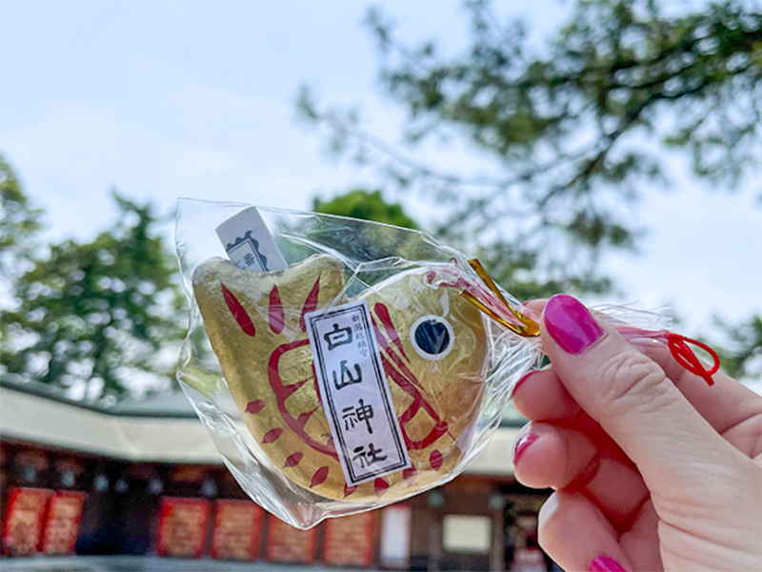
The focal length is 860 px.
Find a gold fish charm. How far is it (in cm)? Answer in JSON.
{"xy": [290, 380], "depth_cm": 18.7}
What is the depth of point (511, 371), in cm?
21.0
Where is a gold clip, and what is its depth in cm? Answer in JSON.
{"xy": [523, 319], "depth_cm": 20.6}
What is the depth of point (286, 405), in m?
0.187
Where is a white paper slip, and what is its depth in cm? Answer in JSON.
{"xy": [356, 392], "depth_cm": 18.5}
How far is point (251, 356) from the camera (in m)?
0.188
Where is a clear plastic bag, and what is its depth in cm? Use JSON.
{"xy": [348, 356], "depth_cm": 18.6}
